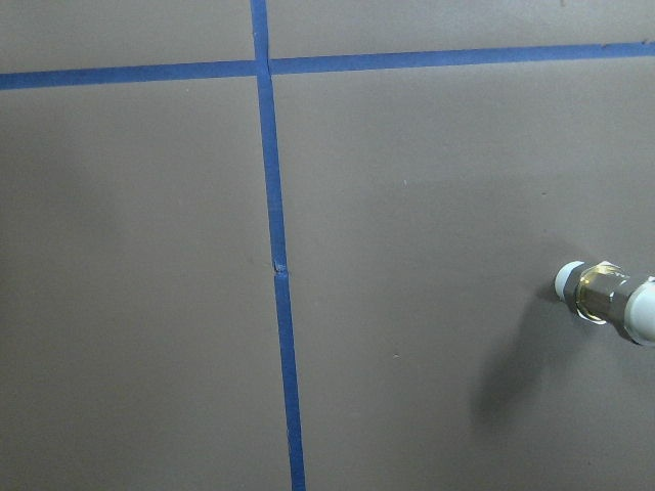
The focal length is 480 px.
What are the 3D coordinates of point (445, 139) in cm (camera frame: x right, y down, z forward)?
(8.1, -7.5, 32.7)

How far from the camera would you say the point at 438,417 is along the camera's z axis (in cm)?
35.0

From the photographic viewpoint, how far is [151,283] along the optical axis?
0.321 meters

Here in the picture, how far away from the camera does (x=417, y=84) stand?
0.321 meters

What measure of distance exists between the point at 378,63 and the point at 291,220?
120 mm

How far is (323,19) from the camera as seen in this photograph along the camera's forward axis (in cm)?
31.1

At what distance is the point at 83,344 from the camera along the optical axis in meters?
0.321

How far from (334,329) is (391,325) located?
0.135 feet

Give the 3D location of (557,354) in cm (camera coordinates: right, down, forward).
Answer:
(17.0, 7.9, 35.3)

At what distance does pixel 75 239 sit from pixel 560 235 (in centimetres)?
33.5

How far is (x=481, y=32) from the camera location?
0.321m

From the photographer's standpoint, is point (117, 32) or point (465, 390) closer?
point (117, 32)

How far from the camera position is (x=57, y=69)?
300mm

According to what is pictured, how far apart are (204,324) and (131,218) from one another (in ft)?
0.282

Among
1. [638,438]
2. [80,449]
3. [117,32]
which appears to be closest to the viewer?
[117,32]

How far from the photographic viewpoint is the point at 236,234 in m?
0.322

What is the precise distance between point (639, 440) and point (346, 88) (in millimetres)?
347

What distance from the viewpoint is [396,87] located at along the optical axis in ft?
1.051

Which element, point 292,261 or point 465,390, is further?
point 465,390

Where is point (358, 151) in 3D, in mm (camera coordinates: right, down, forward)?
(21, -66, 323)

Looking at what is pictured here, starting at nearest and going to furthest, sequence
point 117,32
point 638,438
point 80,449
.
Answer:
point 117,32 < point 80,449 < point 638,438

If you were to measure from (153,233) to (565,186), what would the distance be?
28.8 centimetres
